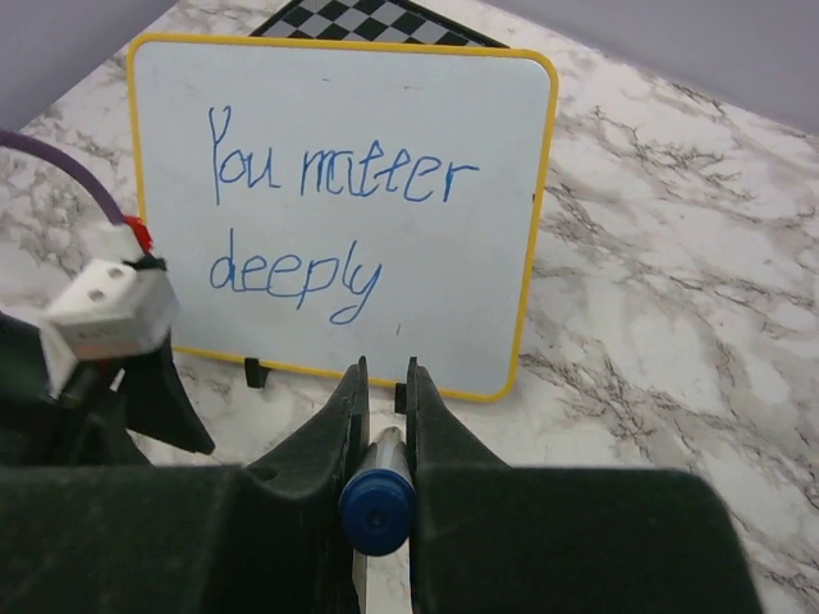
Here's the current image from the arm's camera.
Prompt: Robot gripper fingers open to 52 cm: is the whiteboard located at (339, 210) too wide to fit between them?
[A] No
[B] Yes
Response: [A]

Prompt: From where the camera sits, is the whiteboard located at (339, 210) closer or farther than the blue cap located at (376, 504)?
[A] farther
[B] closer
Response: [A]

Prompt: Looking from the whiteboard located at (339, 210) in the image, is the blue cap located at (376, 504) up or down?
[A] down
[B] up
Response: [A]

